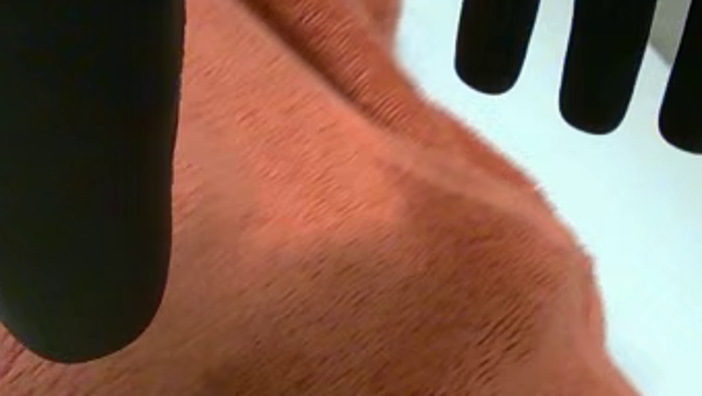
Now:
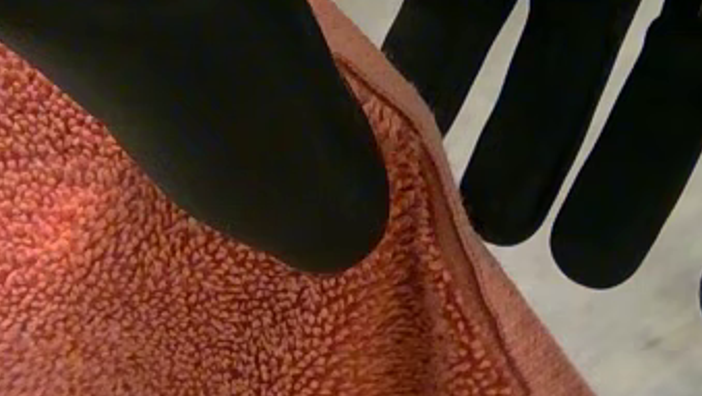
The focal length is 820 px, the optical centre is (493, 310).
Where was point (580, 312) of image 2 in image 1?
out of view
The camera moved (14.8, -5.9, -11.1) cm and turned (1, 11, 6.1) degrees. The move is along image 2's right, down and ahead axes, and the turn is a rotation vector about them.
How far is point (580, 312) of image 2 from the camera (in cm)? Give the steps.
Match in image 1: out of view, so can't triangulate
Depth ≈ 70.0 cm
